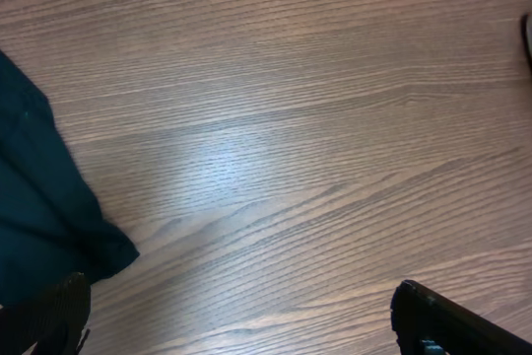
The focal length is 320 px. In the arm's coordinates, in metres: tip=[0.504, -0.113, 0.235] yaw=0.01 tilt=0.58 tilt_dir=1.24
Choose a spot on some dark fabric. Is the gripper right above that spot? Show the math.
Dark fabric: at (18, 227)
Spot straight below the gripper: (191, 230)
Gap right in the image ≈ -0.154 m
Gap up in the image ≈ 0.004 m
Image right, in the arm's axes = (cos(yaw), sin(yaw)) = (cos(0.01), sin(0.01)) = (1.000, 0.010)
Image up, in the arm's axes = (-sin(yaw), cos(yaw)) = (-0.010, 1.000)
Move = gap right × image right + gap up × image up = -0.154 × (1.000, 0.010) + 0.004 × (-0.010, 1.000) = (-0.154, 0.002) m
Goal = tip + move = (0.504, -0.113) + (-0.154, 0.002) = (0.350, -0.111) m
Distance to move = √((-0.154)² + 0.002²) = 0.154 m
Lined up (within 0.02 m)? 0.154 ≥ 0.02, so no
